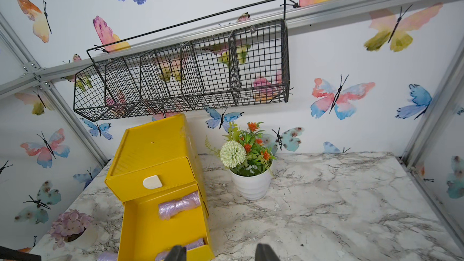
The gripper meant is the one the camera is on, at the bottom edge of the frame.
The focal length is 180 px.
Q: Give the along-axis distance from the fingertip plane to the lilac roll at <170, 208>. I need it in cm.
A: ~27.3 cm
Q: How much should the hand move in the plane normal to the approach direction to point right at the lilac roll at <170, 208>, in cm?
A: 11.2 cm to the left, then 21.7 cm down
